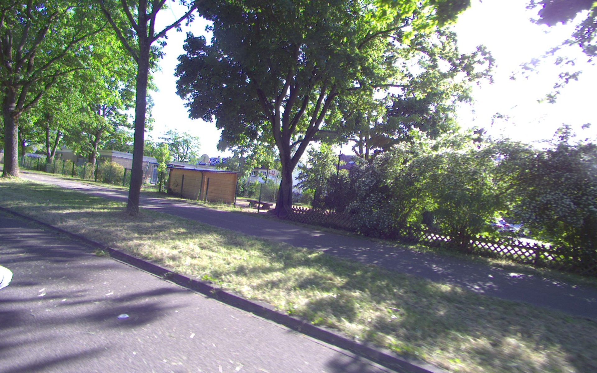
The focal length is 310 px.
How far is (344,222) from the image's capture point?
13.4 meters

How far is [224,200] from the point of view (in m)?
21.7

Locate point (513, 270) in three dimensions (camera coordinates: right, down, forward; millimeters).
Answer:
(5823, 1984, 8358)

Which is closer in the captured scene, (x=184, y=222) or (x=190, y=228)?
(x=190, y=228)

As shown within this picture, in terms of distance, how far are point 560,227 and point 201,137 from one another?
7917cm

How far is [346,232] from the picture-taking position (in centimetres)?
1211

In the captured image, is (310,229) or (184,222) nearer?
(184,222)

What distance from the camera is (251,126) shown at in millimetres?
19393

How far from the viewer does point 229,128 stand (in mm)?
18284

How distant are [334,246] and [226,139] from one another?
12.0 meters

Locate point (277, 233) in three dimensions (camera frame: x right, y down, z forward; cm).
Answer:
(-74, 121, 1008)

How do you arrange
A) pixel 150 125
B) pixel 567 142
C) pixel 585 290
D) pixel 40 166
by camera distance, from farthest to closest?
1. pixel 40 166
2. pixel 150 125
3. pixel 567 142
4. pixel 585 290

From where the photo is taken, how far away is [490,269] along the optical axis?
807cm

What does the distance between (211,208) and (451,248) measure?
11056mm

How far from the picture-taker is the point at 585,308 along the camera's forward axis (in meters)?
5.51

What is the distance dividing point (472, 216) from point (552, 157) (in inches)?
105

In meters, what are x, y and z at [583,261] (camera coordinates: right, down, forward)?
(8.25, 1.86, 8.92)

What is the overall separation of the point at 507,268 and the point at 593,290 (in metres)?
1.74

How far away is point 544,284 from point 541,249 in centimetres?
308

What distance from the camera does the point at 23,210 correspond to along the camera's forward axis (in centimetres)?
850

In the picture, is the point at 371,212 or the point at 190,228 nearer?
the point at 190,228

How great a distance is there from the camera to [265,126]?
60.4ft

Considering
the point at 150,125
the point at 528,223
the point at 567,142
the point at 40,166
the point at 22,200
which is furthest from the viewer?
the point at 40,166
